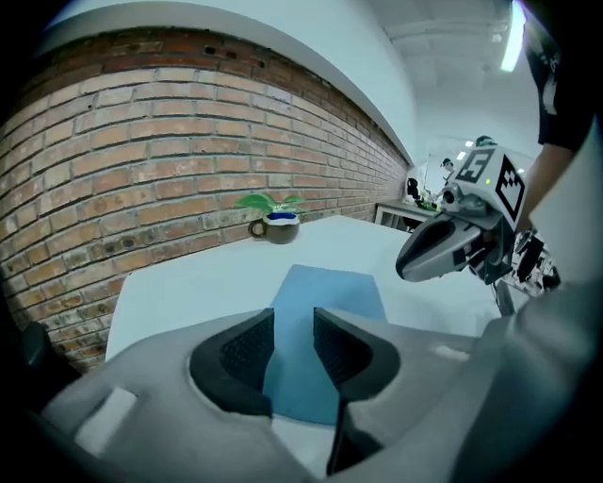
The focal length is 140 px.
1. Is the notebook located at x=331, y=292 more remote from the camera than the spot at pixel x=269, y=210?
Nope.
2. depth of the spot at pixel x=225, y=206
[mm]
Approximately 433 millimeters.
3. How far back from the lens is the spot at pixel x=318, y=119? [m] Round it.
Around 0.57 meters.
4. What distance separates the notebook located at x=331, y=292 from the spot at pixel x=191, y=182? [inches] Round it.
Approximately 18 inches.
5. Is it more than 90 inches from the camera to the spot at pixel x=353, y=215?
Nope.
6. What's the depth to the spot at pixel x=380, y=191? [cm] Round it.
It's about 135 centimeters away.
